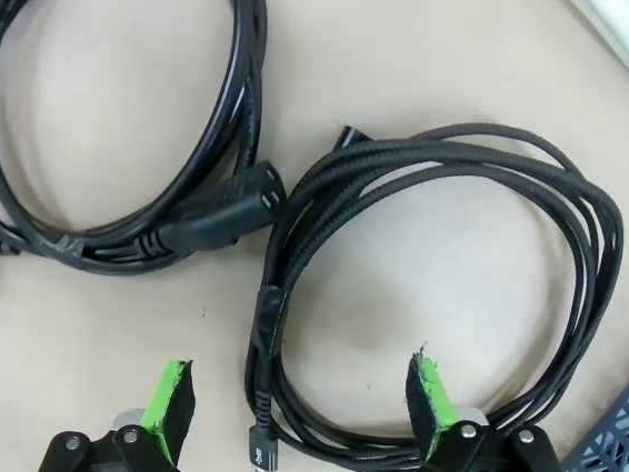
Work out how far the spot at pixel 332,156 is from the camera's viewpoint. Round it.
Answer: 13 cm.
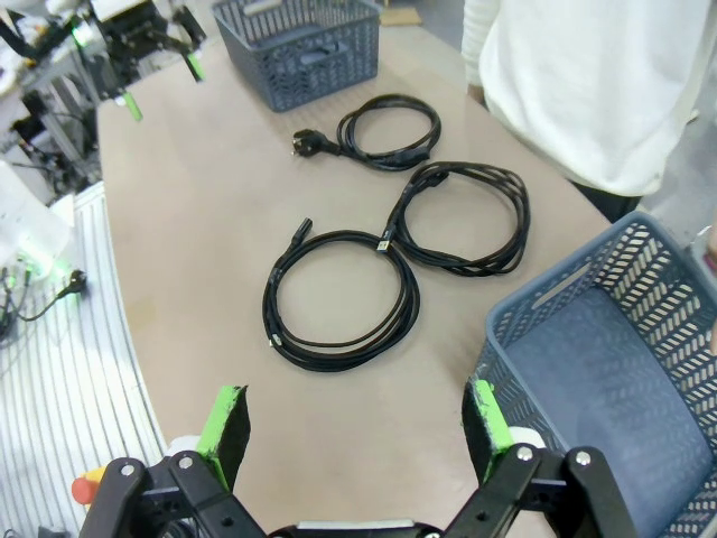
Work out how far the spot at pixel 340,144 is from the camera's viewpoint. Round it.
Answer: 55 cm.
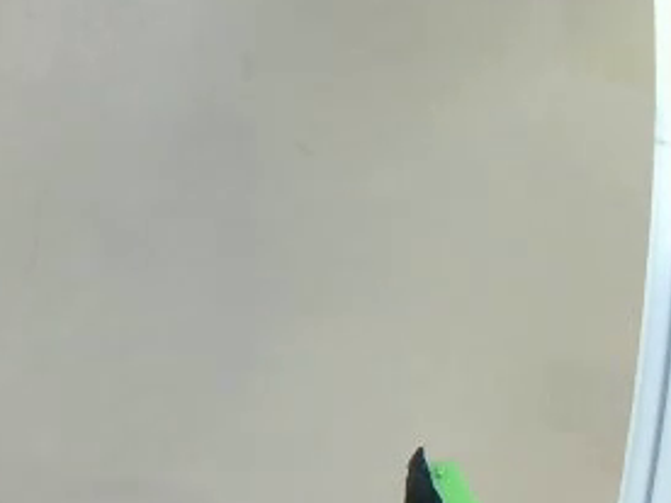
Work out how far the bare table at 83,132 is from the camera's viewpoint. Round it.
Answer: 28 cm.
